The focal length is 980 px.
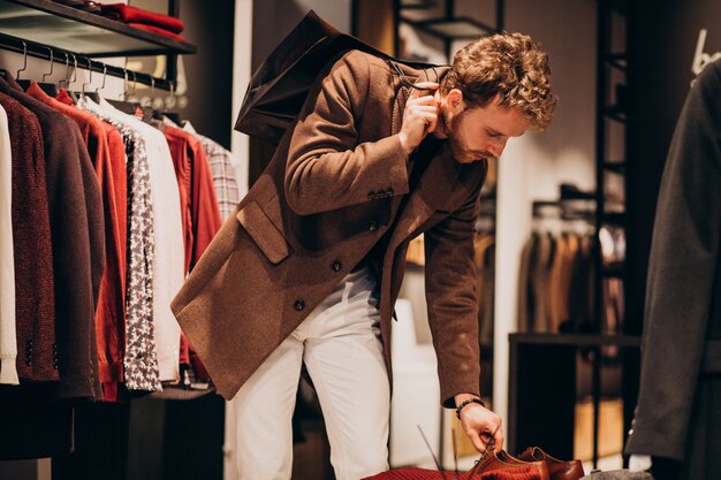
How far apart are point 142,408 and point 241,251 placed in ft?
7.04

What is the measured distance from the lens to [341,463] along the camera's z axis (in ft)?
7.30

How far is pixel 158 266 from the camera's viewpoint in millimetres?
3182

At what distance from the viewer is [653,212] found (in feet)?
17.1

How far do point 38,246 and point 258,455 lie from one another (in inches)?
35.5

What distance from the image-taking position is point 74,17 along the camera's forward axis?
3086 mm

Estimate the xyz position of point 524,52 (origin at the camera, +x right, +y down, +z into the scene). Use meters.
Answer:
(0.35, -0.41, 2.12)

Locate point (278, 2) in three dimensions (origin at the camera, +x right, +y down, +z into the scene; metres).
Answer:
(-0.38, -1.09, 4.52)

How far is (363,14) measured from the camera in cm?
454

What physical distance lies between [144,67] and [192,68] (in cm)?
28

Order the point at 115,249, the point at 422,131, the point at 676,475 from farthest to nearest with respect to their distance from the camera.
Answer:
1. the point at 115,249
2. the point at 422,131
3. the point at 676,475

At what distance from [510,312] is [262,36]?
6.86ft

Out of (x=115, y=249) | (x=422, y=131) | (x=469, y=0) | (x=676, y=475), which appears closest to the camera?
(x=676, y=475)

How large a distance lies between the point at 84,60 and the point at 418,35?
6.86 feet

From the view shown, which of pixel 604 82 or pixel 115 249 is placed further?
pixel 604 82

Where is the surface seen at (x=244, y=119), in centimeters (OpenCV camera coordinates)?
(-27, -28, 230)

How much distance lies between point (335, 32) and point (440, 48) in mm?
3047

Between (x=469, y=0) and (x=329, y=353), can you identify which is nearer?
(x=329, y=353)

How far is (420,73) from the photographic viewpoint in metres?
2.26

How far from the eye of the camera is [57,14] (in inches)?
119

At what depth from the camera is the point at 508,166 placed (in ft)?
17.8

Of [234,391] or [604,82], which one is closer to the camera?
[234,391]

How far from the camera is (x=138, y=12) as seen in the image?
11.1 feet
